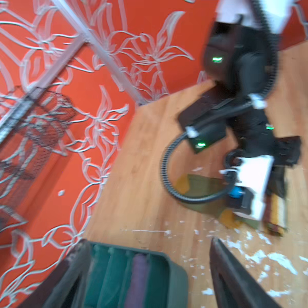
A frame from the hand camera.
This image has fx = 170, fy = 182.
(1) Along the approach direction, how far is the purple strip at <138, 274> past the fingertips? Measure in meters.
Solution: about 0.144m
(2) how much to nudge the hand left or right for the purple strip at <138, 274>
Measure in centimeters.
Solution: left by 1.6cm
